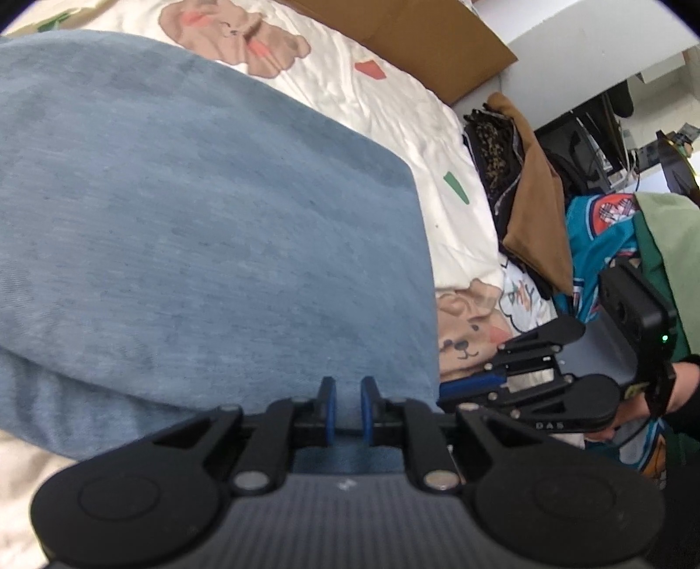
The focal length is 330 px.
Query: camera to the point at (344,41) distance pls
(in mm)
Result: 382 mm
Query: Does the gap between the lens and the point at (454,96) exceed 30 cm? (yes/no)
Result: Yes
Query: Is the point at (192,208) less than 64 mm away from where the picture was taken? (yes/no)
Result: No
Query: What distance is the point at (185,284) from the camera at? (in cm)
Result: 13.1 cm
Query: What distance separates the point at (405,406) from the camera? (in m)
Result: 0.097 m
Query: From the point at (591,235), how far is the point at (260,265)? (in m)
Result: 0.644 m
